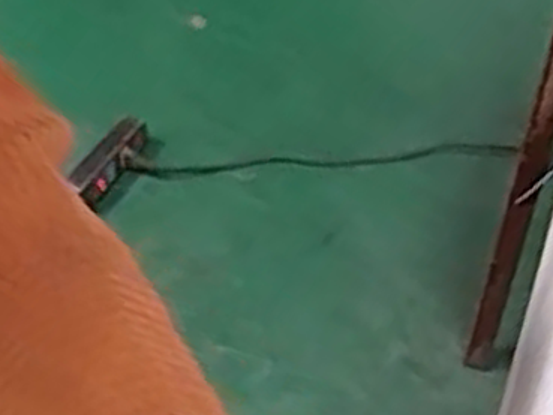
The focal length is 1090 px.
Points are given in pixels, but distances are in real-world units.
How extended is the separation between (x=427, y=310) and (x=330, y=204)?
10.35 inches

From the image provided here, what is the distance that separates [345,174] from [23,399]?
1.521 meters

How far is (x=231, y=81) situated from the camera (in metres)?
2.142

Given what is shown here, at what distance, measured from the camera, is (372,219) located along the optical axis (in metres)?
1.649

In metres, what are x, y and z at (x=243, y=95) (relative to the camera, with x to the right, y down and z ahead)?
(-0.063, -0.216, 2.130)

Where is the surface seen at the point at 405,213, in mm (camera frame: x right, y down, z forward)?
(195, 9, 1648)

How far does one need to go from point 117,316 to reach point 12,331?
2.2 centimetres

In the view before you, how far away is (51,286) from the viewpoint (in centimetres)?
23.3

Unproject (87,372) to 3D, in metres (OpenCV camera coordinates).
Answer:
(-0.038, 0.033, 0.222)

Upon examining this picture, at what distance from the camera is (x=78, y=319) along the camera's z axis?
9.01 inches

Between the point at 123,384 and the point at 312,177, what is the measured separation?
150.7 cm

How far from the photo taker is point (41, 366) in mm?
227

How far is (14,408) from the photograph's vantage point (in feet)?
0.743

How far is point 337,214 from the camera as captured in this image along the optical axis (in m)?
1.657

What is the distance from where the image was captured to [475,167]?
171.7 cm

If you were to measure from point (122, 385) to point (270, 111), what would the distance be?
1912 millimetres

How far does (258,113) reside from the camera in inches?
83.95
